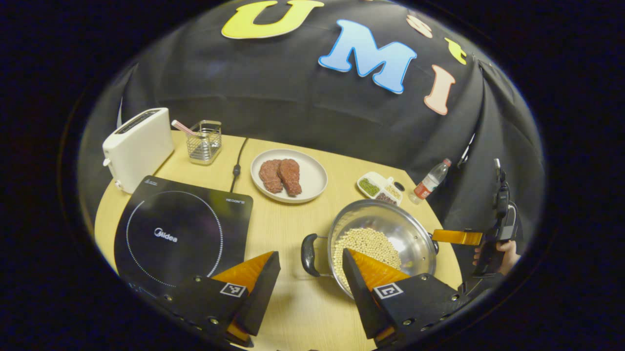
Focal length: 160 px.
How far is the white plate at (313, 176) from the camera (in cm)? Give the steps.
Physical size ≈ 22.2 cm
Edge pixels: (250, 166), (326, 185)
Size in pixels = sqrt((326 - 250)^2 + (185 - 166)^2) = 78 px
Distance from the camera = focal length * physical size / size in pixels = 160 * 22.2 / 78 = 45.5 cm
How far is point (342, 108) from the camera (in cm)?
54.8
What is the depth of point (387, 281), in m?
0.079
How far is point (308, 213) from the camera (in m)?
0.363
